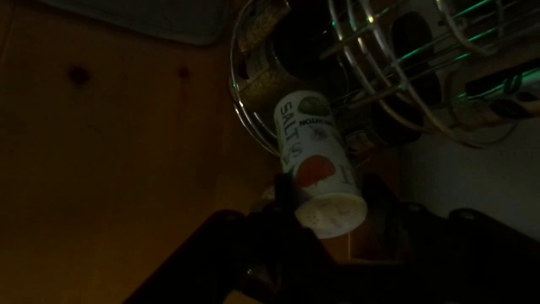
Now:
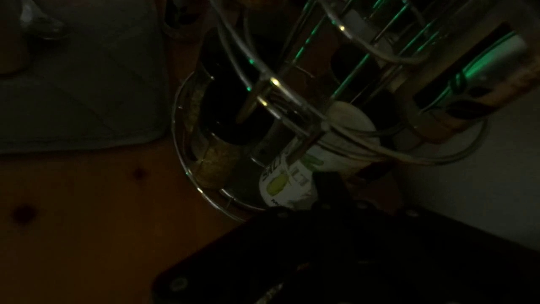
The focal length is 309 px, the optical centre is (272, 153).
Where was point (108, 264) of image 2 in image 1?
[143, 144]
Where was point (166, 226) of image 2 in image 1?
[198, 128]
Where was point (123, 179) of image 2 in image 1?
[169, 73]
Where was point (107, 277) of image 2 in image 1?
[140, 155]
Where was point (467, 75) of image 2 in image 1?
[524, 79]
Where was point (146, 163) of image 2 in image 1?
[192, 65]
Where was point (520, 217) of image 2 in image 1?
[495, 217]
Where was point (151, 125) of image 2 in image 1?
[205, 30]
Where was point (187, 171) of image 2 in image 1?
[235, 85]
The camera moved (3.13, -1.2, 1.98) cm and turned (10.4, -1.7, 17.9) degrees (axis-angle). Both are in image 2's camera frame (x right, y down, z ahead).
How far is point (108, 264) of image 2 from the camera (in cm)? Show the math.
In image 1: (143, 144)
Lens distortion: small
With the camera's turn undone = (143, 144) rotated by (-10.4, 1.7, -17.9) degrees = (163, 239)
Shift in x = 163 − 108 = 55 px
Pixels from centre = 163 − 272 = -109 px
Depth = (focal length × move right − pixels from centre × move ahead) ÷ shift = (309 × 3.13 − (-109) × 1.98) ÷ 55 = (967.17 − (-215.82)) ÷ 55 = 1182.99 ÷ 55 = 21.5 cm
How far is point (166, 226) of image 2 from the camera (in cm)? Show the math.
In image 1: (198, 128)
Lens distortion: small
With the camera's turn undone = (198, 128) rotated by (-10.4, 1.7, -17.9) degrees = (212, 206)
Shift in x = 212 − 166 = 46 px
Pixels from centre = 212 − 272 = -60 px
Depth = (focal length × move right − pixels from centre × move ahead) ÷ shift = (309 × 3.13 − (-60) × 1.98) ÷ 46 = (967.17 − (-118.8)) ÷ 46 = 1085.97 ÷ 46 = 23.6 cm
